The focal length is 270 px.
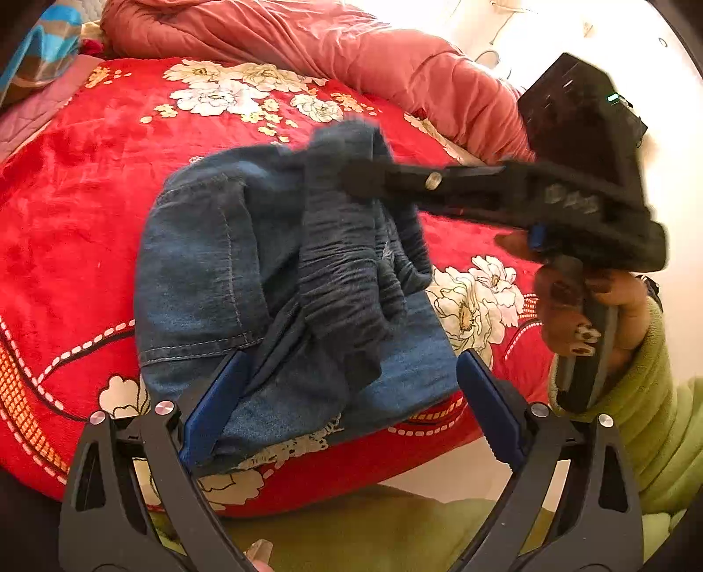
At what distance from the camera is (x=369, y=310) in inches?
3.98

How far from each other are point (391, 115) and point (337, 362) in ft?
2.03

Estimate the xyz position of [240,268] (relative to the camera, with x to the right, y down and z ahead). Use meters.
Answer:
(-0.051, -0.005, 0.118)

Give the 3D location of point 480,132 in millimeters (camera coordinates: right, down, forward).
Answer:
(396, -448, 665)

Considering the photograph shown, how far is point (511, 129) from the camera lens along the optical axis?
0.61 meters

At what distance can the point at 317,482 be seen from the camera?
12.2cm

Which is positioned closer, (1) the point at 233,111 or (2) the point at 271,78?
(1) the point at 233,111

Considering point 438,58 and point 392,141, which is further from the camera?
point 438,58

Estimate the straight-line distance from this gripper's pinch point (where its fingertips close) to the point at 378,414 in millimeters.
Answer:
42

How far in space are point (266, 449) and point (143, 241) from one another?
12.8 cm

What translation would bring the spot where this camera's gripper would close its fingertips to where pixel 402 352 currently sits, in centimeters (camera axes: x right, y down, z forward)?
(3.5, 1.3, 4.3)

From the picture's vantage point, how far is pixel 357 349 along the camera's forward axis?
106 mm

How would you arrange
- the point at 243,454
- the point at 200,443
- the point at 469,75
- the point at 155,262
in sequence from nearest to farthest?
the point at 200,443 → the point at 243,454 → the point at 155,262 → the point at 469,75

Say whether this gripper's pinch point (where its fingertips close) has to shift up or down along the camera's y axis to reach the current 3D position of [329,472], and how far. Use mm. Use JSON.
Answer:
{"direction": "down", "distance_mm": 76}

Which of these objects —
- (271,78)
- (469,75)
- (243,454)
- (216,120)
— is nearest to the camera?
(243,454)

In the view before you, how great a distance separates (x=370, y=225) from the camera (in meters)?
0.11

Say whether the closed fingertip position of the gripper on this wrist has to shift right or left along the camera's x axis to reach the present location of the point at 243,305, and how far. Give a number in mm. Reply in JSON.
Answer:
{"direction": "left", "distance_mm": 47}

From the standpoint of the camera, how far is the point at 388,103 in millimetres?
584

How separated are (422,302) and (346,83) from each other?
0.61 metres

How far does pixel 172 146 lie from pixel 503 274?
0.42 metres

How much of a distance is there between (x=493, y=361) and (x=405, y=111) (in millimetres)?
662

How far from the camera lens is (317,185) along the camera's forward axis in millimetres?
116

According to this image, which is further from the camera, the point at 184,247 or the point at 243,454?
the point at 184,247

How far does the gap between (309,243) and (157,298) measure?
0.08m

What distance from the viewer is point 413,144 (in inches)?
18.99

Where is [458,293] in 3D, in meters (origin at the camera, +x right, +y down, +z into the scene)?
(0.100, 0.013, 0.236)

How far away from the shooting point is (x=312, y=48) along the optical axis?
0.45 metres
